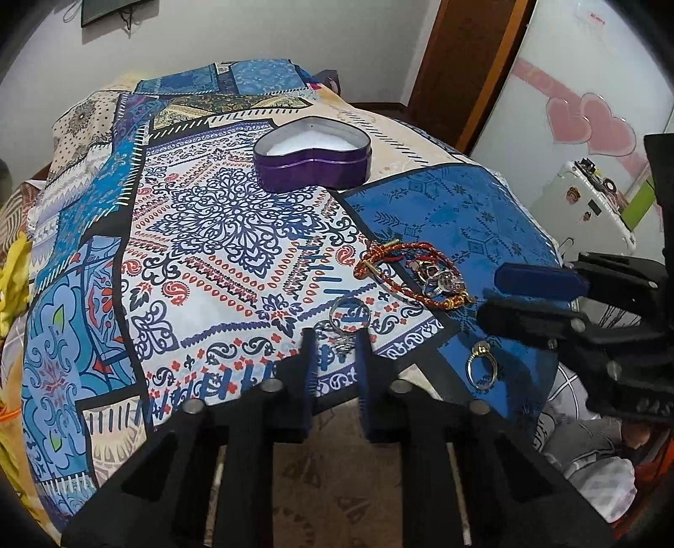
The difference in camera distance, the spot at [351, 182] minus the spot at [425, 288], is 0.059 meters.
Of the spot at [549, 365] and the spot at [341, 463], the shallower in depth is the spot at [341, 463].
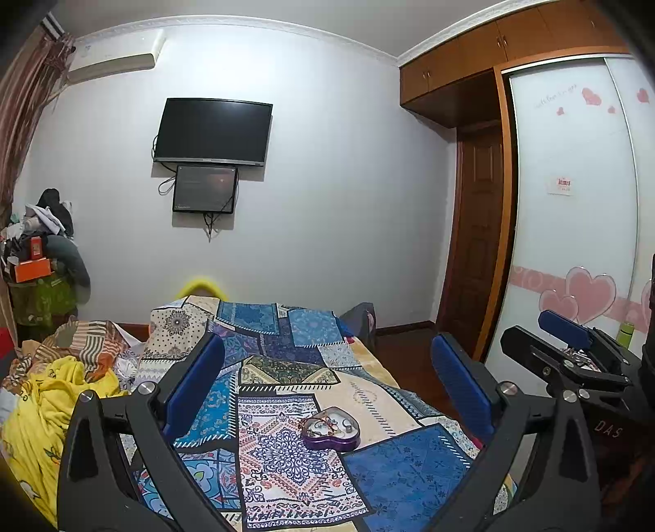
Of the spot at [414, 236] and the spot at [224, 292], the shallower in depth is the spot at [224, 292].
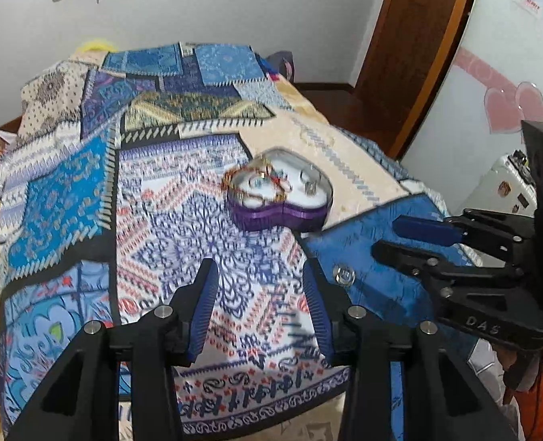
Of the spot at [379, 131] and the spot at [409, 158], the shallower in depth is the spot at [409, 158].
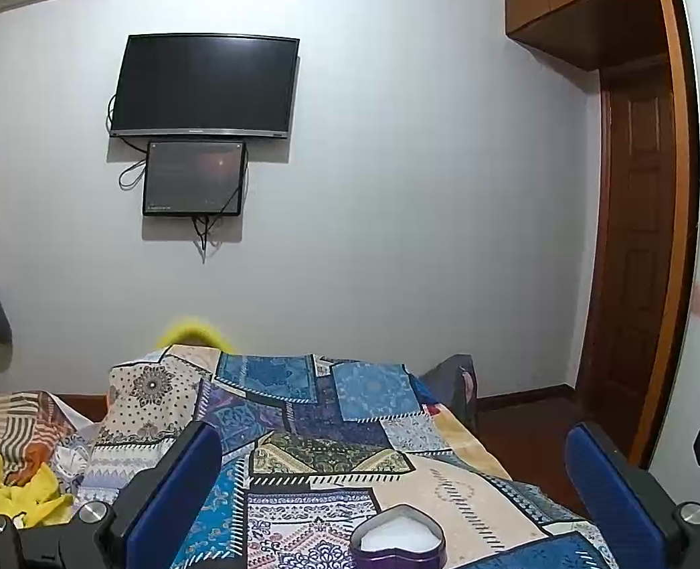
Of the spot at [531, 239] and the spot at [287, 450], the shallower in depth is the spot at [287, 450].
